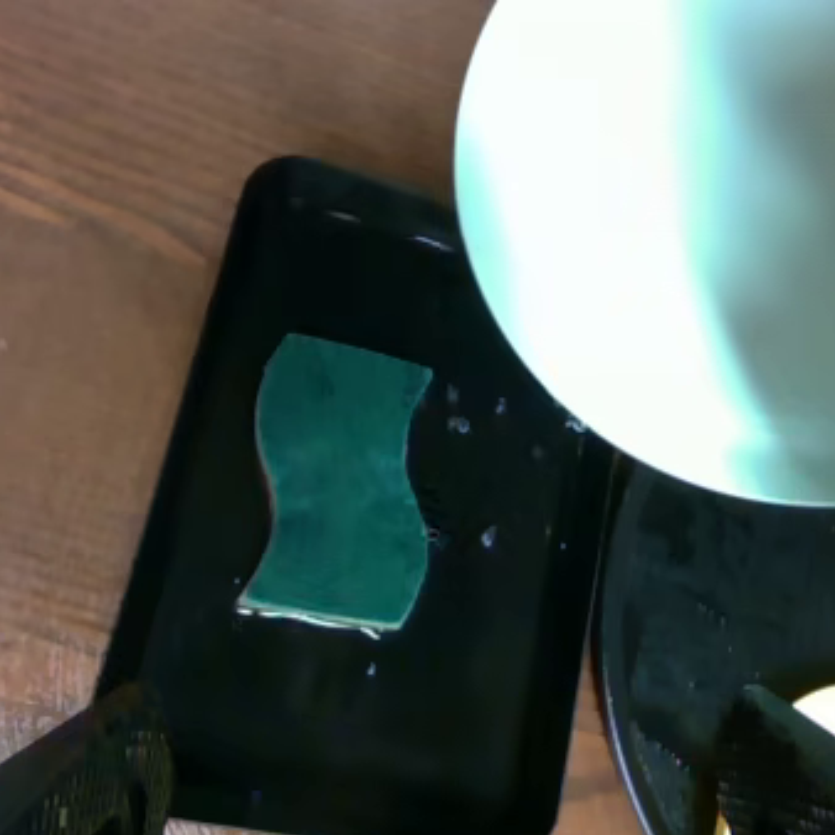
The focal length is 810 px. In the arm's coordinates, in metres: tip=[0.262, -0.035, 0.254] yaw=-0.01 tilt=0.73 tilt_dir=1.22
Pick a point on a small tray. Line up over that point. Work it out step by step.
Small tray: pixel (208, 668)
Going straight down, the gripper lands at: (264, 652)
Error right in the picture ≈ -0.023 m
Error up in the picture ≈ -0.006 m
Picture right, in the arm's axes = (cos(yaw), sin(yaw)) = (cos(-0.01), sin(-0.01)) = (1.000, -0.010)
Picture up, in the arm's axes = (-sin(yaw), cos(yaw)) = (0.010, 1.000)
Move = error right × picture right + error up × picture up = -0.023 × (1.000, -0.010) + (-0.006) × (0.010, 1.000) = (-0.023, -0.006) m
Goal = tip + move = (0.262, -0.035) + (-0.023, -0.006) = (0.239, -0.041) m
Length of the move = √((-0.023)² + (-0.006)²) = 0.024 m
Already lined up (within 0.02 m)? 0.024 ≥ 0.02, so no
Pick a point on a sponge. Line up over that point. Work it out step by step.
Sponge: pixel (347, 482)
Going straight down, the gripper lands at: (264, 652)
Error right in the picture ≈ 0.028 m
Error up in the picture ≈ 0.071 m
Picture right, in the arm's axes = (cos(yaw), sin(yaw)) = (cos(-0.01), sin(-0.01)) = (1.000, -0.010)
Picture up, in the arm's axes = (-sin(yaw), cos(yaw)) = (0.010, 1.000)
Move = error right × picture right + error up × picture up = 0.028 × (1.000, -0.010) + 0.071 × (0.010, 1.000) = (0.029, 0.071) m
Goal = tip + move = (0.262, -0.035) + (0.029, 0.071) = (0.291, 0.036) m
Length of the move = √(0.029² + 0.071²) = 0.077 m
Already lined up (within 0.02 m)? 0.077 ≥ 0.02, so no
